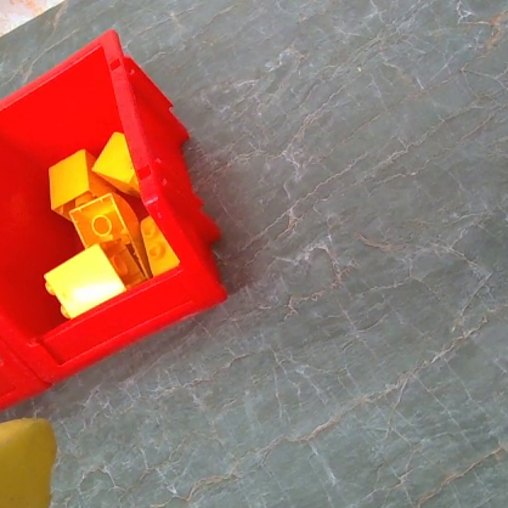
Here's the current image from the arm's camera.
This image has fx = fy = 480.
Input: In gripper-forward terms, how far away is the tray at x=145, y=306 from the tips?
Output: The tray at x=145, y=306 is 6.0 in ahead.
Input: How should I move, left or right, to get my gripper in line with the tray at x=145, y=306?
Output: Confirmed: left.
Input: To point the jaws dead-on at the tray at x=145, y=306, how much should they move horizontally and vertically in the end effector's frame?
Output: Shift 3.2 in left and 2.4 in down.
